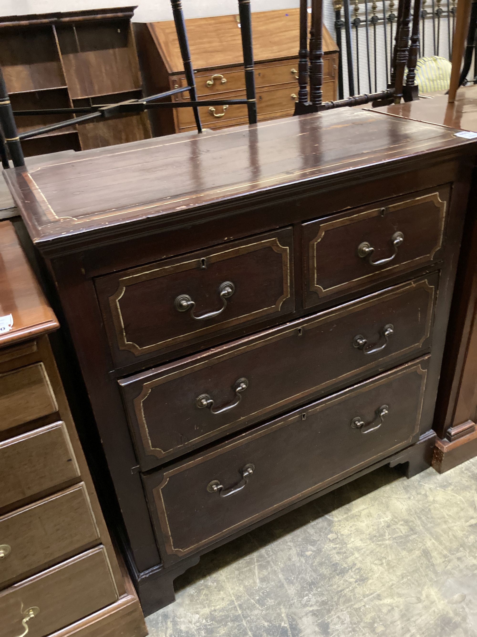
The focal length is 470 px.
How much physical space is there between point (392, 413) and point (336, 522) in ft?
1.13

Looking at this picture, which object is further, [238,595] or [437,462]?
[437,462]

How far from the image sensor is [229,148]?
3.50 feet

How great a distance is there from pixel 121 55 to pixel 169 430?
3.07 metres

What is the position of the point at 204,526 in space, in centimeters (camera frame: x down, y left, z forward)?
(48, 8, 108)

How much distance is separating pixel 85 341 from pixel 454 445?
3.70ft

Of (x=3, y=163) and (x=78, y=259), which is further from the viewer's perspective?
(x=3, y=163)

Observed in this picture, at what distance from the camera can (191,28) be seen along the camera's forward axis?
9.89ft

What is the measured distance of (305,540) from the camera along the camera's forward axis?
127 centimetres

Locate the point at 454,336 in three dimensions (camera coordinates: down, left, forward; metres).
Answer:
(0.05, -0.56, 1.23)

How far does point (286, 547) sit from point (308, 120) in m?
1.12

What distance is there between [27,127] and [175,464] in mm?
2978

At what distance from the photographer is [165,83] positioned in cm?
301

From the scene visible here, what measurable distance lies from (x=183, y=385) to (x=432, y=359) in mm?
700

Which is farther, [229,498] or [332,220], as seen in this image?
[229,498]

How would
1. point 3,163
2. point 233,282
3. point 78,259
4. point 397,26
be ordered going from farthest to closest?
point 397,26, point 3,163, point 233,282, point 78,259

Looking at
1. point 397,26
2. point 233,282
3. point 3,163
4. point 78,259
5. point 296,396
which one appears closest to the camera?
point 78,259

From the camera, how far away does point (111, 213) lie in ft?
2.43

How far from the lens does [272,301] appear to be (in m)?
0.91

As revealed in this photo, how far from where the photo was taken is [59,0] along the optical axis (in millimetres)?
3018

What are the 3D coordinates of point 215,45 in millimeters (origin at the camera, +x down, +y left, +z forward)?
(-1755, 145, 3059)

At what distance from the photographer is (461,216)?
1049 mm

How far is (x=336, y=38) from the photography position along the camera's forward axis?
12.5 feet
